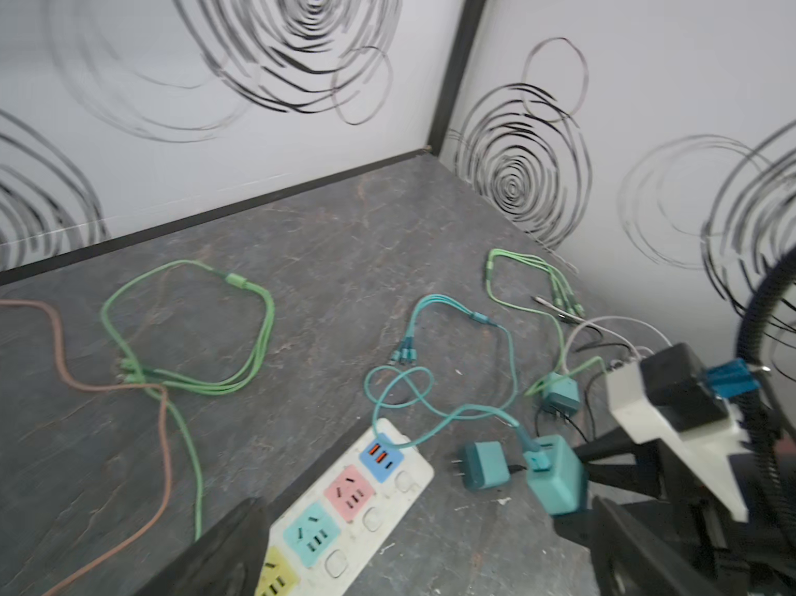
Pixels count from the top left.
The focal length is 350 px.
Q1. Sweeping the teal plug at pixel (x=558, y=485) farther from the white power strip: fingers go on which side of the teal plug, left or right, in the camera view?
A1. Left.

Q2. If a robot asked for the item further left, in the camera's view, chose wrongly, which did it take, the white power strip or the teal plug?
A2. The teal plug.

